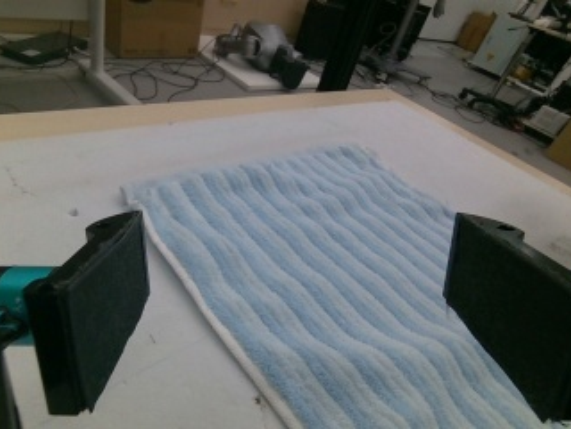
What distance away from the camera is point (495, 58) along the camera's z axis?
160.66 inches

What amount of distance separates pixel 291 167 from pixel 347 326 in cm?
17.0

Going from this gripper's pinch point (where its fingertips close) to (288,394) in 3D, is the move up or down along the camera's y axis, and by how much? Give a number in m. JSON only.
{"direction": "down", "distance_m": 0.076}

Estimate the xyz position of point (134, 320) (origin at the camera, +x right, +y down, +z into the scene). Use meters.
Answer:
(-0.035, 0.025, 0.088)

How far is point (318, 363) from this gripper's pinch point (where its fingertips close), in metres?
0.11

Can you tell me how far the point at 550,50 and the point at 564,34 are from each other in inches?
16.79

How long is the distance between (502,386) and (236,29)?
2777 mm

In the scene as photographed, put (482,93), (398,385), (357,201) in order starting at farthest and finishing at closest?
(482,93) → (357,201) → (398,385)

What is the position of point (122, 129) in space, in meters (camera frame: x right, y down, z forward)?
(-0.140, -0.073, 0.322)

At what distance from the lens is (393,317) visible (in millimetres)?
241

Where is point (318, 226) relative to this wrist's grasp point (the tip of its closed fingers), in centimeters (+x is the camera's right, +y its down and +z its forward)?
(2.3, 0.1, 18.0)

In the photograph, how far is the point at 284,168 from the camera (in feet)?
1.14

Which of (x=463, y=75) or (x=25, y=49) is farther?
(x=463, y=75)

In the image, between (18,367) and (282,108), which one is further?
(282,108)

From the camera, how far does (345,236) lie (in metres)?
0.29

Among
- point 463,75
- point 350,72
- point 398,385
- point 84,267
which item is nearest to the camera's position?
point 84,267

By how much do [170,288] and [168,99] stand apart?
73.12 inches

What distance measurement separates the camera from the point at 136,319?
8.9cm

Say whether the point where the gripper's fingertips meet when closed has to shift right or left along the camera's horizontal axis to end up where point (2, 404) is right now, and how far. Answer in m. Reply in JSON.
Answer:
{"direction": "left", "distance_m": 0.036}

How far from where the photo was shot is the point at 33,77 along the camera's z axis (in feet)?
5.49

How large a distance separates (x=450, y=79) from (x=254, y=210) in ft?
13.71

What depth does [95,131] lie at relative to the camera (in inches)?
12.19

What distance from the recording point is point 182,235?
9.57 inches

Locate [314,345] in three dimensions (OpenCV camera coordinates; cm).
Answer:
(1.5, 7.0, 20.8)

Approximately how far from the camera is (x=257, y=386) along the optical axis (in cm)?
17.9

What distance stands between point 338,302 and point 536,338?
167mm
